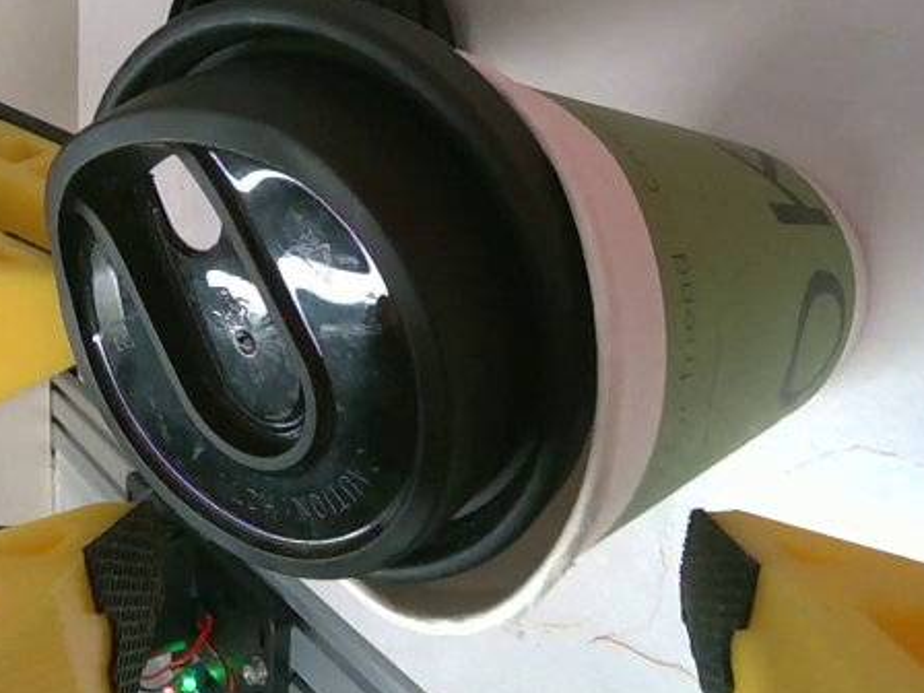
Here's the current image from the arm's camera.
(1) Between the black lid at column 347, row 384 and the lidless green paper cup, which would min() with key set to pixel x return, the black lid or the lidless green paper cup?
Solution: The black lid
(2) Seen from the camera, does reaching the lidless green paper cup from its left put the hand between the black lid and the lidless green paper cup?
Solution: Yes
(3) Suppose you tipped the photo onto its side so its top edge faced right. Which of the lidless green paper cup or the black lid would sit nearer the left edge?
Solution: The black lid
